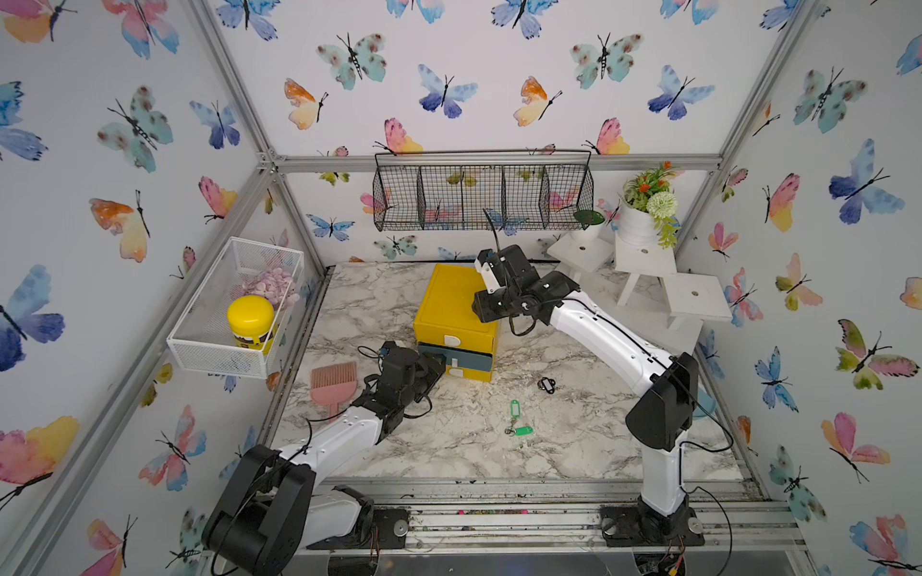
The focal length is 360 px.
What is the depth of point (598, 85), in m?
0.840
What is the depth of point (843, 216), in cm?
65.7
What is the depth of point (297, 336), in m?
1.120
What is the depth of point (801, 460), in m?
0.774
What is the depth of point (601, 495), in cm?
82.3
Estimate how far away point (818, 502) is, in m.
0.711
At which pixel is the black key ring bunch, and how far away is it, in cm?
(547, 384), 96.3 cm
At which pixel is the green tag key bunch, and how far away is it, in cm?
(515, 406), 92.8 cm
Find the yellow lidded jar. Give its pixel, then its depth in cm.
(250, 318), 64.6 cm
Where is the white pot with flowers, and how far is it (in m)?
(649, 214), 0.864 m
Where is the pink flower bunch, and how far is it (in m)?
(274, 285), 0.701 m
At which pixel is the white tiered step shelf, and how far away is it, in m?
(673, 307), 0.929 m
